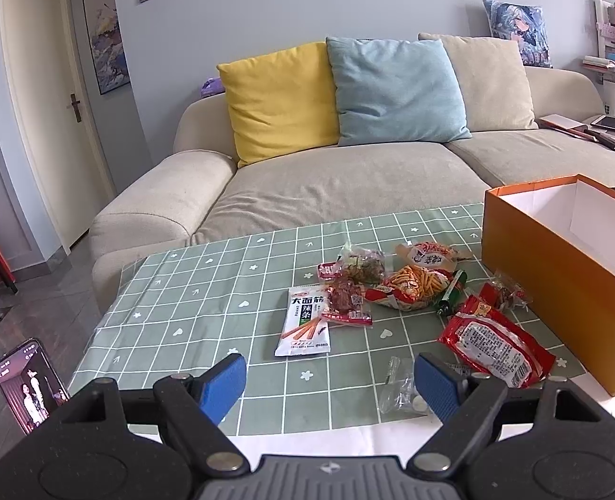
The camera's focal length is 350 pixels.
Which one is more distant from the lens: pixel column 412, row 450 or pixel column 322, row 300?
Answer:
pixel column 322, row 300
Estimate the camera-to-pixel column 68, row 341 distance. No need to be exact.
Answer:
52 in
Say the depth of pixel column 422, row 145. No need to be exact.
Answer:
40 in
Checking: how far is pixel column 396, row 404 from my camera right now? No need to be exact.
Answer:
12 in
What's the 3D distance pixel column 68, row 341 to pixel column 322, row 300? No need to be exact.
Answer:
58 in
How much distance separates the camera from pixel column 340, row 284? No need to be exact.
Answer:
19 in
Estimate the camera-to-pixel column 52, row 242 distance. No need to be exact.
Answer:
75 in
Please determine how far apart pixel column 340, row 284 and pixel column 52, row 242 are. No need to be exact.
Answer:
89 in
